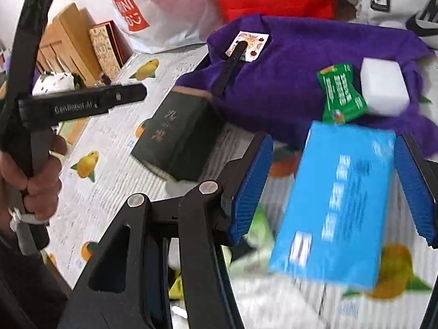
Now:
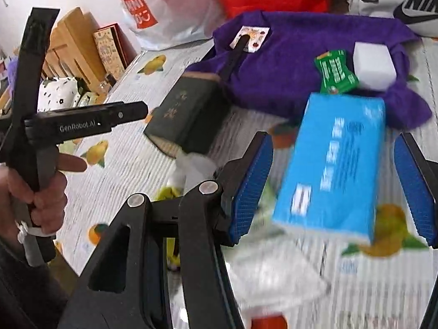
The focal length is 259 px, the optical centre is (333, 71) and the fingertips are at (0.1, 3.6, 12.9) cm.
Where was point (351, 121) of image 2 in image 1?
[358, 160]
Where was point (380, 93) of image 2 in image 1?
[390, 119]
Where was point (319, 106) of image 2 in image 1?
[322, 138]
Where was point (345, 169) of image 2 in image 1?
[350, 218]
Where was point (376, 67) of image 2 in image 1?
[387, 89]
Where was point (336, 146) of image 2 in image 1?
[340, 189]
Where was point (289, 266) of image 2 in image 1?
[287, 305]
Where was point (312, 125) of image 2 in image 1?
[314, 161]
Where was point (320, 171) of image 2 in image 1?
[323, 217]
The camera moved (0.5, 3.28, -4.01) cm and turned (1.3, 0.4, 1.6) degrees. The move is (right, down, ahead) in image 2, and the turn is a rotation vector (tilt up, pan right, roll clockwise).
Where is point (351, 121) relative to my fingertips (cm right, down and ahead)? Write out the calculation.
Match in image 1: (358, 160)
Lens distortion: small
Corrected for the turn = (358, 160) rotated by (-1.3, -0.4, -1.6) degrees = (359, 166)
Disparity in y = 166 - 121 = 45 px
Pixels from centre = 166 - 71 = 95 px
Depth = (focal length × move down - pixels from centre × move ahead) / disparity = (259 × 3.28 - 95 × (-4.01)) / 45 = (849.52 - (-380.95)) / 45 = 1230.47 / 45 = 27.3 cm
Right of the camera = (x - centre x) × depth / focal length = (351 - 333) × 27.3 / 259 = 1.9 cm
Down from the camera = (y - centre y) × depth / focal length = (121 - 71) × 27.3 / 259 = 5.3 cm
From the fingertips = (right, down, depth) - fingertips = (1.9, 5.3, 27.3) - (0.1, 3.6, 12.9) = (1.8, 1.7, 14.4) cm
Between the fingers? no
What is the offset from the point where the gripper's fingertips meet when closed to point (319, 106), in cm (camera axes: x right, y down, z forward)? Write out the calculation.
Match in image 1: (322, 138)
Lens distortion: small
Corrected for the turn = (322, 138) rotated by (-1.3, -0.4, -1.6) degrees = (322, 145)
Disparity in y = 145 - 106 = 39 px
Pixels from centre = 145 - 71 = 74 px
Depth = (focal length × move down - pixels from centre × move ahead) / disparity = (259 × 3.28 - 74 × (-4.01)) / 39 = (849.52 - (-296.74)) / 39 = 1146.26 / 39 = 29.4 cm
Right of the camera = (x - centre x) × depth / focal length = (319 - 333) × 29.4 / 259 = -1.6 cm
Down from the camera = (y - centre y) × depth / focal length = (106 - 71) × 29.4 / 259 = 4.0 cm
From the fingertips = (right, down, depth) - fingertips = (-1.6, 4.0, 29.4) - (0.1, 3.6, 12.9) = (-1.7, 0.4, 16.5) cm
Between the fingers? no
